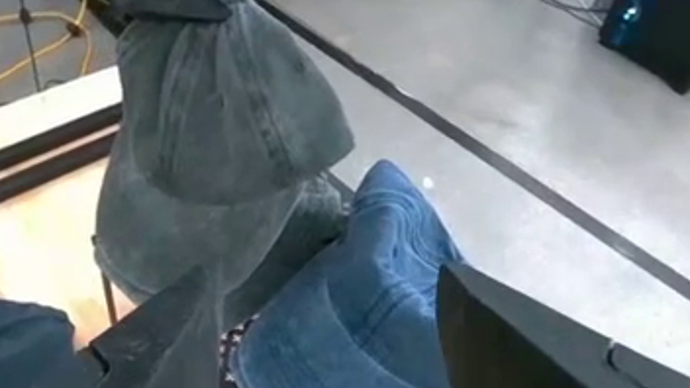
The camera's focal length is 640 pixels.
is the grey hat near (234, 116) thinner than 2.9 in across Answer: no
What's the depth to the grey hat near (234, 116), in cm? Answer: It's roughly 41 cm from the lens.
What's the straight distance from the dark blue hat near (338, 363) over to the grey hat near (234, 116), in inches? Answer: The distance is about 7 in.
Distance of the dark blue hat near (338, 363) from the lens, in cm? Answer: That's 41 cm.
